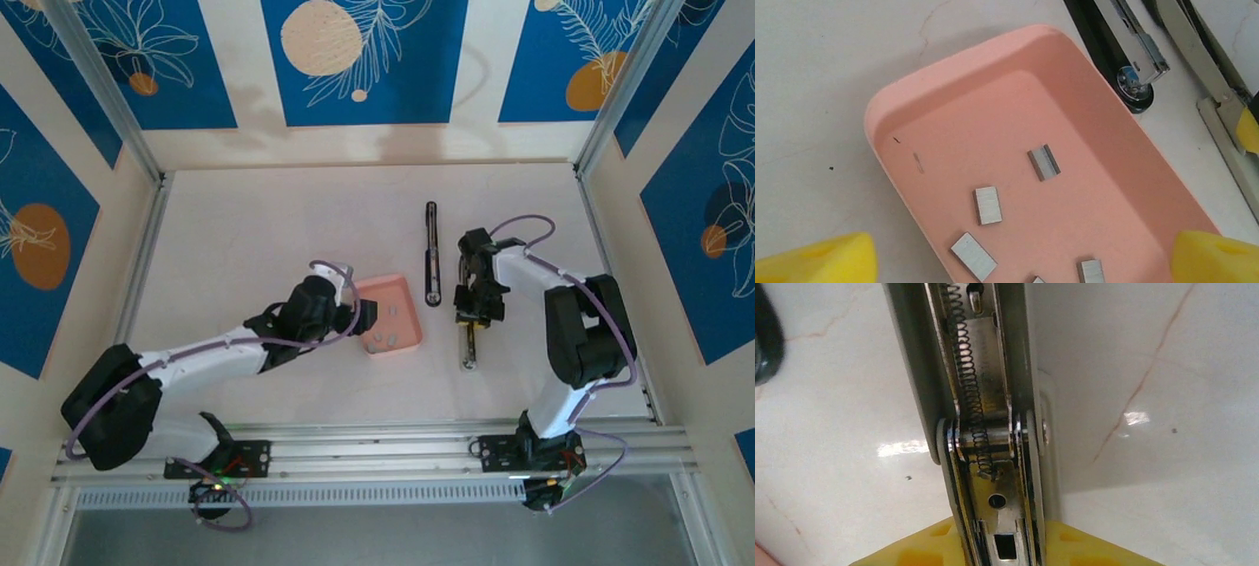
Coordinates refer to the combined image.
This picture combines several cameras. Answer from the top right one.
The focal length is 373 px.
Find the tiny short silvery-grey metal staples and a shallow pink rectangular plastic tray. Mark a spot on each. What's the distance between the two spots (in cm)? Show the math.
Tiny short silvery-grey metal staples: at (988, 205), depth ≈ 20.3 cm
Shallow pink rectangular plastic tray: at (918, 98), depth ≈ 19.9 cm
Gap in the image plane ≈ 6.9 cm
Depth gap = 20.3 − 19.9 = 0.4 cm
Straight-line distance = √(gap in the image plane² + depth gap²) = √(6.9² + 0.4²) = 6.9 cm
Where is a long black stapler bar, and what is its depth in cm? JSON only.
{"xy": [1093, 28], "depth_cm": 28.3}
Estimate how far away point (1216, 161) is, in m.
0.280
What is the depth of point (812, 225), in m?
0.177
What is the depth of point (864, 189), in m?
0.191
